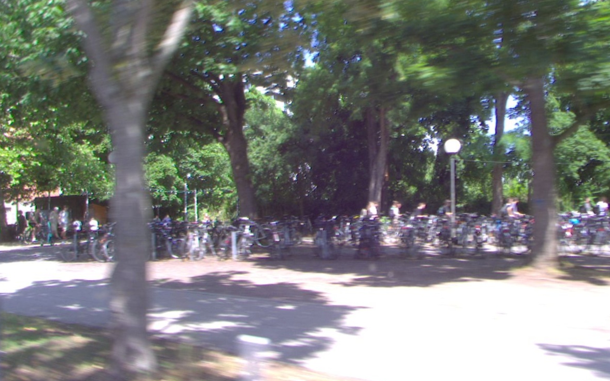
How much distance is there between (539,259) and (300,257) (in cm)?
726

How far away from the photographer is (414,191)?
124ft

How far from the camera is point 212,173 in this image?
3638cm

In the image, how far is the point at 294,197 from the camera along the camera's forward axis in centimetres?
3693

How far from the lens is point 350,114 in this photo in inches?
1159

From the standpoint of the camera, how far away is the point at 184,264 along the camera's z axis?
1350cm

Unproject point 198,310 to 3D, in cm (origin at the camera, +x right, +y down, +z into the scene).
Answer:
(-152, 167, 748)

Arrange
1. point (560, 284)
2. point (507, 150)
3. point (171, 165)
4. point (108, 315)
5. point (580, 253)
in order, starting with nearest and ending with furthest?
point (108, 315)
point (560, 284)
point (580, 253)
point (507, 150)
point (171, 165)

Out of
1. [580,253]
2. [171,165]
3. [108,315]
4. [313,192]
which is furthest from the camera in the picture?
[313,192]

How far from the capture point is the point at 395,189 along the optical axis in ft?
130

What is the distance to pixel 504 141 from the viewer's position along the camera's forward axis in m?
24.9

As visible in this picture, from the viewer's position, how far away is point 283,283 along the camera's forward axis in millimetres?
9836

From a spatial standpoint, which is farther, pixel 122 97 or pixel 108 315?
pixel 108 315

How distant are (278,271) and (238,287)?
1747 millimetres

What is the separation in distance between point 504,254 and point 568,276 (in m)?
5.70

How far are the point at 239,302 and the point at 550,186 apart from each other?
234 inches

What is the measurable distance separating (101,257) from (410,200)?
72.1ft

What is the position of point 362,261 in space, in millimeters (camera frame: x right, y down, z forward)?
(1505, 1788, 13166)

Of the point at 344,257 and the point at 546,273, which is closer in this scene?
the point at 546,273

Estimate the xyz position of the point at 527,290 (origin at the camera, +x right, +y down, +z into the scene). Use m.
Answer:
(3.57, 1.54, 7.82)

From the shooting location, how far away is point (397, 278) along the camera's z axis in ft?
32.0

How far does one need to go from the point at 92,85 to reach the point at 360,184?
93.5 feet

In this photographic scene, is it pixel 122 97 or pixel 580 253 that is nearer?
pixel 122 97
